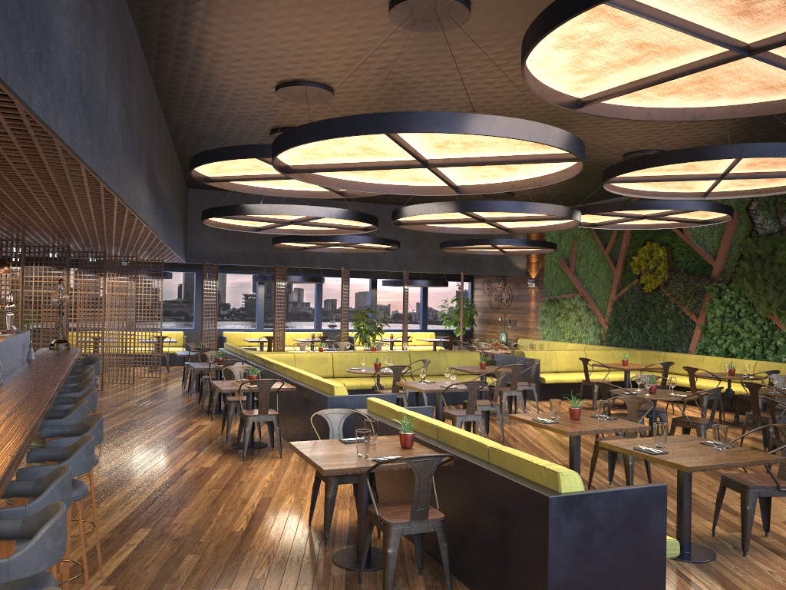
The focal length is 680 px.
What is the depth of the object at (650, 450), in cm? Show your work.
Edges: (633, 447), (667, 453)
Physical size ≈ 25.2 cm
Apparent size = √((667 - 633)² + (453 - 447)²) = 35 px
Distance from the camera = focal length · physical size / apparent size = 680 · 25.2 / 35 = 489.6 cm
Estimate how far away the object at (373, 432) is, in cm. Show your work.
Edges: (373, 417), (371, 444)
Physical size ≈ 19.6 cm
Apparent size = √((373 - 371)² + (444 - 417)²) = 27 px
Distance from the camera = focal length · physical size / apparent size = 680 · 19.6 / 27 = 493.6 cm
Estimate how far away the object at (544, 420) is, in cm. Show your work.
Edges: (532, 418), (558, 423)
Physical size ≈ 24.0 cm
Apparent size = √((558 - 532)² + (423 - 418)²) = 26 px
Distance from the camera = focal length · physical size / apparent size = 680 · 24.0 / 26 = 627.7 cm
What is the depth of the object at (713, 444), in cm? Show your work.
Edges: (701, 442), (735, 446)
Physical size ≈ 26.3 cm
Apparent size = √((735 - 701)² + (446 - 442)²) = 34 px
Distance from the camera = focal length · physical size / apparent size = 680 · 26.3 / 34 = 526.0 cm
